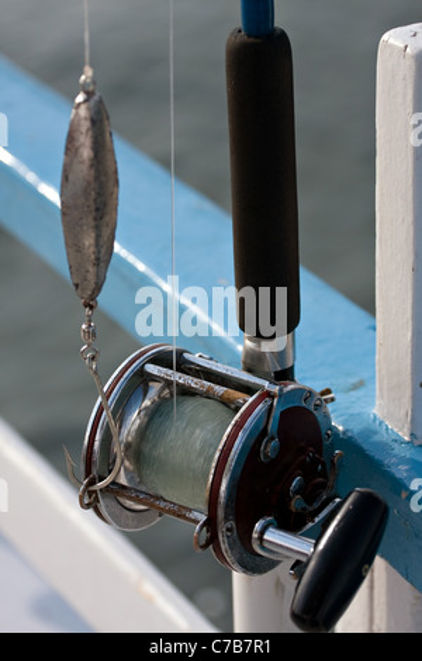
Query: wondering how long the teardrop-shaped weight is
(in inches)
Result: 3.6
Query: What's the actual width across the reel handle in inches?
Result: 1.1
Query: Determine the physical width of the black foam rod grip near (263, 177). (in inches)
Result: 1.3
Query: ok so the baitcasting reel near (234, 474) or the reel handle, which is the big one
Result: baitcasting reel
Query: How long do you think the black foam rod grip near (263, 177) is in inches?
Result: 6.1
